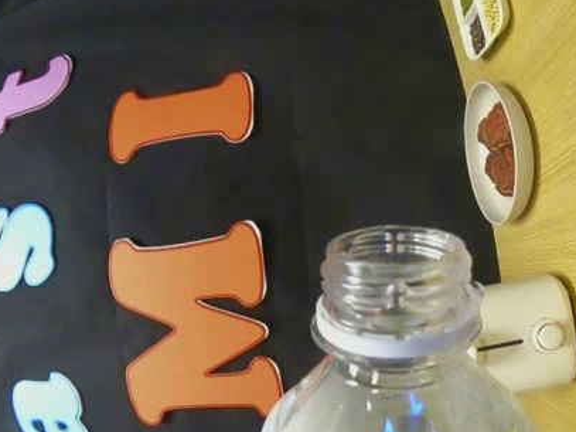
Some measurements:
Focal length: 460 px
Q1. Farther one, pixel (515, 344) or pixel (14, 285)? Tell me briefly.
A1. Pixel (14, 285) is further away.

Q2. Is it pixel (507, 266) or pixel (419, 60) that's closer to the camera? Tell me briefly.
A2. Pixel (507, 266) sits closer.

Q3. What's the depth of pixel (176, 173) in this frame? Tell me briefly.
A3. Approximately 31.1 in.

